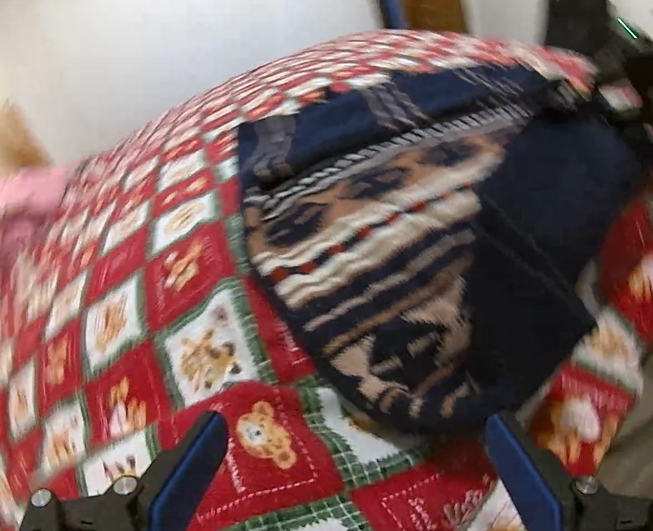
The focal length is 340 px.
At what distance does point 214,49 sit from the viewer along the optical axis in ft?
5.892

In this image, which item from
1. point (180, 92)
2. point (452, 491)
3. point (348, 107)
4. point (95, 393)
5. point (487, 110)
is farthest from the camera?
point (180, 92)

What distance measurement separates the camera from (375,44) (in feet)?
2.986

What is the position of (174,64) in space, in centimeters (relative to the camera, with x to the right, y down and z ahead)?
(-96.2, -130.0, 171.9)

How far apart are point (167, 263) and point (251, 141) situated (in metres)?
0.194

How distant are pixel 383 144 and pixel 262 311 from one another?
195mm

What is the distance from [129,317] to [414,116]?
33.4cm

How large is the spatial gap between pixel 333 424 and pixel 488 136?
290mm

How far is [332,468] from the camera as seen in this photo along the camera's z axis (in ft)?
0.496

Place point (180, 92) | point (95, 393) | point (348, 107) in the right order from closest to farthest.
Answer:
point (95, 393) < point (348, 107) < point (180, 92)

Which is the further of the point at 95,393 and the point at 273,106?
the point at 273,106

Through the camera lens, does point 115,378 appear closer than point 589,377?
No

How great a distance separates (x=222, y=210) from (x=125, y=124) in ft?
6.599

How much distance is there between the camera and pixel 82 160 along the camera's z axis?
1286 millimetres

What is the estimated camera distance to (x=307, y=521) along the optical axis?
125mm

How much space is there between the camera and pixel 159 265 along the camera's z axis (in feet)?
0.985

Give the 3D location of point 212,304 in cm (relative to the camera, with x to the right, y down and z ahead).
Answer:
(-8.5, 2.7, 24.3)

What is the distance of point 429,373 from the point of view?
18.4cm

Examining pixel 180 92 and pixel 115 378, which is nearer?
pixel 115 378

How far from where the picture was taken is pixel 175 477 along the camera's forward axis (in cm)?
6.9

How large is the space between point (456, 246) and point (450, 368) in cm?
8.5

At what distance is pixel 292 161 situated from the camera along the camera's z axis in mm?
308

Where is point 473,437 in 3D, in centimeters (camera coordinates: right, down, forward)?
(8.4, 9.6, 16.2)
